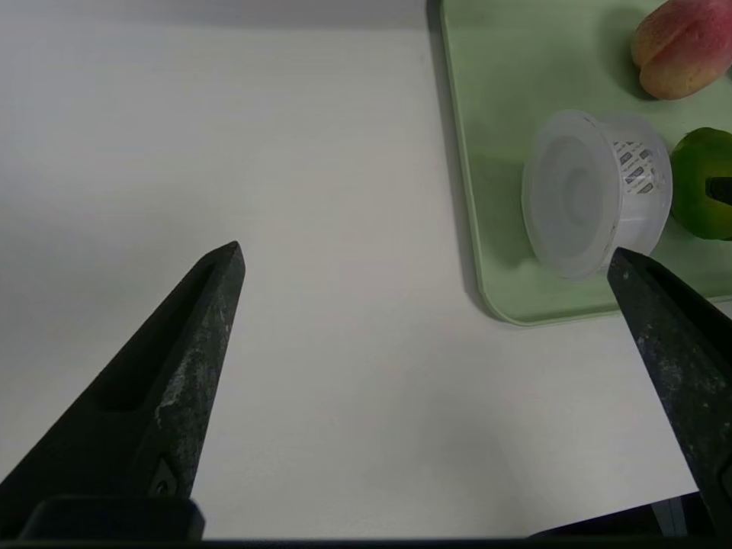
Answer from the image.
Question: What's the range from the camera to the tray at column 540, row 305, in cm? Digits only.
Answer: 34.9

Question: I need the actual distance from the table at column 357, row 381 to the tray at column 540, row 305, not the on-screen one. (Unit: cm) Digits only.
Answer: 14.3

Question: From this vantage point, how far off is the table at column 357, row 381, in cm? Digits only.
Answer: 31.8

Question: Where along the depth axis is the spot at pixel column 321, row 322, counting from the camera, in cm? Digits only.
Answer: 31.8

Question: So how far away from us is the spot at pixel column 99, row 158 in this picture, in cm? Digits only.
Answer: 30.5

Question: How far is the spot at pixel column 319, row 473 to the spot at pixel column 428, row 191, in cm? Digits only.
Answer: 20.1

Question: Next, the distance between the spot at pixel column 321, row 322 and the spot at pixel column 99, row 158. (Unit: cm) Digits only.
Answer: 16.8

